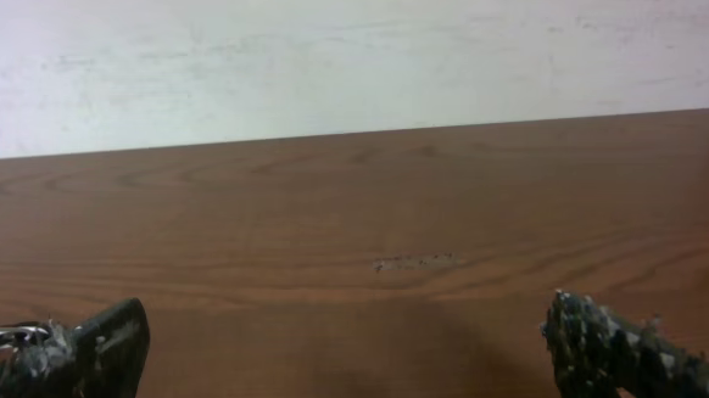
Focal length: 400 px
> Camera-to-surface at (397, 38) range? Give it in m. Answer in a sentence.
I'd estimate 0.548 metres.
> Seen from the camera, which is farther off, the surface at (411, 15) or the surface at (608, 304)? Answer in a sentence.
The surface at (411, 15) lies farther out.
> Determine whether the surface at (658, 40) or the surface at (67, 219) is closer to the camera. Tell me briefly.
the surface at (67, 219)
